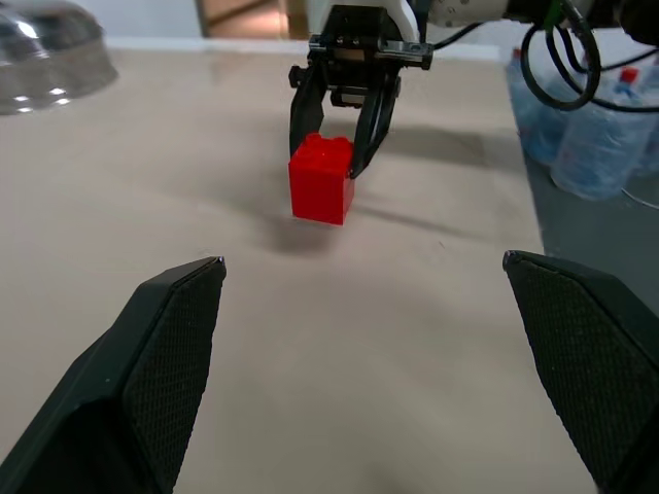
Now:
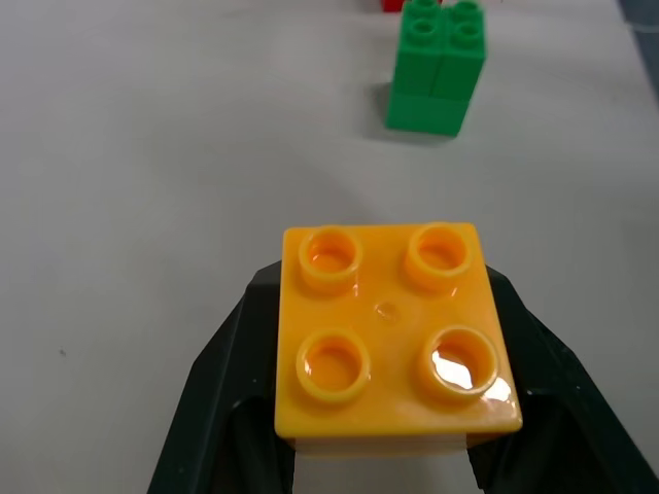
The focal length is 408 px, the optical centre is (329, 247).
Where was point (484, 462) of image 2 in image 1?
on the gripper
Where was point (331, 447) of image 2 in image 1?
on the gripper
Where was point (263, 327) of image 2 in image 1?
on the gripper
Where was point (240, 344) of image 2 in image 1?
on the gripper
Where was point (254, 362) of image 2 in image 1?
on the gripper
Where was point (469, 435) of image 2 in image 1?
on the gripper
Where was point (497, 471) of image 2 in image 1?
on the gripper
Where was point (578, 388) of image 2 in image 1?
on the gripper
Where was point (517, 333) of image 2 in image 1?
on the gripper
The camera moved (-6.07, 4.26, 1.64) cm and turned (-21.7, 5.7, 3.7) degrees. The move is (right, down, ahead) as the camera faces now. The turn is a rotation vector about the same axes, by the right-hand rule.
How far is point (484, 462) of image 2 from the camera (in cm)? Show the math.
Match in image 1: it moves with the camera, so can't triangulate
Depth ~ 7.0 cm
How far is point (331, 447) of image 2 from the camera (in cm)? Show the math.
Match in image 1: it moves with the camera, so can't triangulate
Depth ~ 6.2 cm
